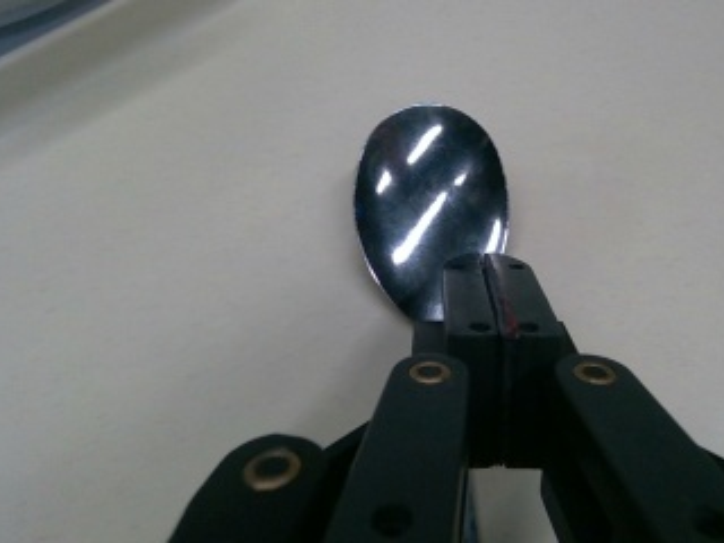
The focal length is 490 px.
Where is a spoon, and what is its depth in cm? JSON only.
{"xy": [428, 186], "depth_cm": 10.3}
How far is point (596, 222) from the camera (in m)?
0.13
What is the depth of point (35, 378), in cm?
10.8
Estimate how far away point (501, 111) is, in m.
0.14
